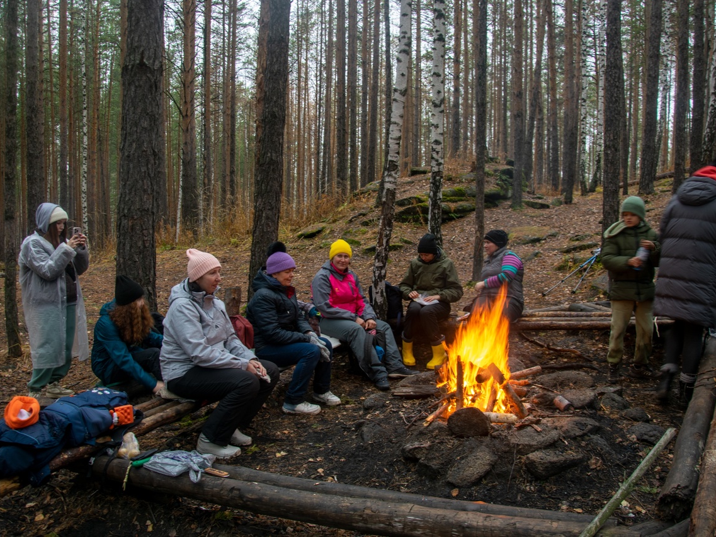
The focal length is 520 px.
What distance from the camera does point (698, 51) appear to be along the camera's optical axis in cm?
1432

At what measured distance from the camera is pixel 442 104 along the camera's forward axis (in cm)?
927

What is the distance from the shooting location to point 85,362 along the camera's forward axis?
722cm

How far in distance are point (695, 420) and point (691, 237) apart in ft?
5.59

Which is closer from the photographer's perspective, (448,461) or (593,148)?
(448,461)

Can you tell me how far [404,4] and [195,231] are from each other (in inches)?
442

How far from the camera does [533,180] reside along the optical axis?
78.1 feet

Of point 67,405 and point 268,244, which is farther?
point 268,244

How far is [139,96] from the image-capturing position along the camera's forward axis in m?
5.70

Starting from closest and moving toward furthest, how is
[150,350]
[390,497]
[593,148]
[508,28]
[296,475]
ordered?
[390,497]
[296,475]
[150,350]
[508,28]
[593,148]

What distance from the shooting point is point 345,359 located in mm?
6545

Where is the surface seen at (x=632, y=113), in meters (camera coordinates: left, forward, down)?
(-15.57, 29.54, -8.80)

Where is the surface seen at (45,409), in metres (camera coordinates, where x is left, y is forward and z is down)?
(2.12, 3.47, 0.95)

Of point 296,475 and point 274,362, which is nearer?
point 296,475

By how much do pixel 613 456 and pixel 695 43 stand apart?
48.5 feet

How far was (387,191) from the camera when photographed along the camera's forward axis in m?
7.14

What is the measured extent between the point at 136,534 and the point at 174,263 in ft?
35.3

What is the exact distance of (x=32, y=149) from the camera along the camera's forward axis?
25.9 feet

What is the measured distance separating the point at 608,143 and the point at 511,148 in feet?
87.7

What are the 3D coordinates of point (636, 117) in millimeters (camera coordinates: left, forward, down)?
(-15248, 28470, -8270)

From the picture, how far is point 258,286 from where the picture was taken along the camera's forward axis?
5357 mm

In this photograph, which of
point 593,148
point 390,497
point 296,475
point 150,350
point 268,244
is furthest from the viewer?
point 593,148

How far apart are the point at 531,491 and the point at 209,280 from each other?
2.88 metres
